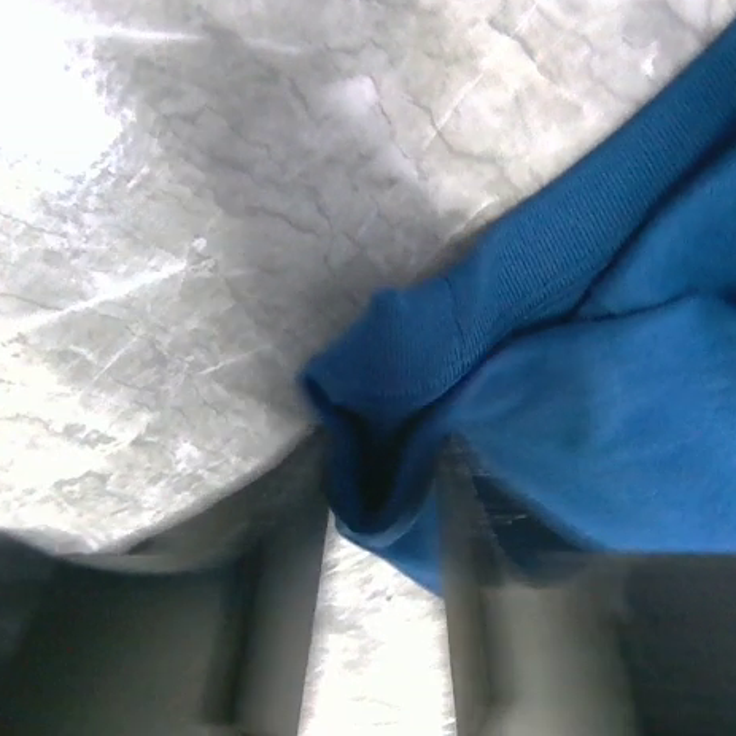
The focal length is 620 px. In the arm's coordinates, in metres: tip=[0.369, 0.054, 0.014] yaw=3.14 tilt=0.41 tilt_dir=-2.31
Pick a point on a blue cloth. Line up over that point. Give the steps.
Blue cloth: pixel (670, 350)
Where the gripper would land: (383, 432)
Offset right in the picture ≈ 0.065 m
Offset up in the picture ≈ 0.021 m
Picture right, in the arm's axes = (cos(yaw), sin(yaw)) = (cos(3.14), sin(3.14)) = (-1.000, 0.002)
Picture up, in the arm's axes = (-sin(yaw), cos(yaw)) = (-0.002, -1.000)
Move = offset right × picture right + offset up × picture up = 0.065 × (-1.000, 0.002) + 0.021 × (-0.002, -1.000) = (-0.065, -0.021) m
Goal = tip + move = (0.369, 0.054) + (-0.065, -0.021) = (0.304, 0.033) m
Distance to move = √((-0.065)² + (-0.021)²) = 0.068 m
Lined up already (within 0.02 m)? 0.068 ≥ 0.02, so no
